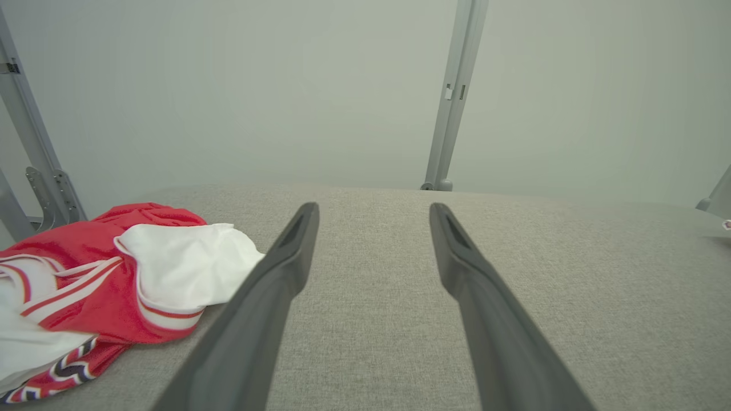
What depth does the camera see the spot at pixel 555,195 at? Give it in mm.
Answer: That's 852 mm.
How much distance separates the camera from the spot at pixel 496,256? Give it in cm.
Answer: The spot at pixel 496,256 sits about 31.0 cm away.
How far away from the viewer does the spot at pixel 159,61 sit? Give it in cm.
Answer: That's 60.2 cm.
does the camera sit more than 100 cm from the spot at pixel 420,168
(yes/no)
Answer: no
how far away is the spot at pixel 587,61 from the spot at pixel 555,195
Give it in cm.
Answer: Somewhere around 38.1 cm.
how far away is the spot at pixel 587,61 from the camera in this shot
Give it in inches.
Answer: Estimated at 26.3 in.
